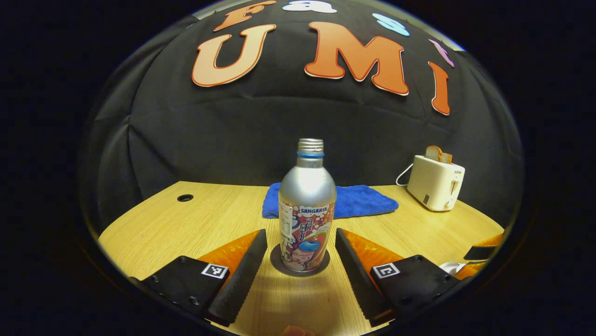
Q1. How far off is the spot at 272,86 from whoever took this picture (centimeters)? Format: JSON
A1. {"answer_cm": 36.0}

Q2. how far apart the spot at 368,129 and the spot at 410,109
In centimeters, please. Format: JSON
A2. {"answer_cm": 21.8}

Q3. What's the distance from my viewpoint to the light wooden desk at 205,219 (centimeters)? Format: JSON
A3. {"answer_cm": 27.2}

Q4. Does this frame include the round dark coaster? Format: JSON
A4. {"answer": true}

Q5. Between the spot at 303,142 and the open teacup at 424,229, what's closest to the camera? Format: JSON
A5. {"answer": null}

